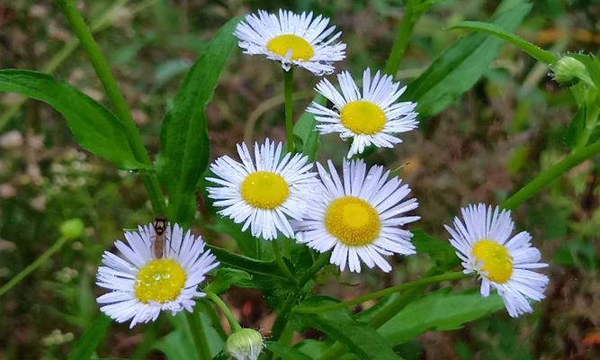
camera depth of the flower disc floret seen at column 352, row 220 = 175 mm
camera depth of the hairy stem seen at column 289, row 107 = 181 mm
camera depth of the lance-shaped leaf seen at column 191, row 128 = 189 mm
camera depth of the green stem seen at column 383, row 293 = 172 mm
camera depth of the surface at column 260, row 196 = 173 mm
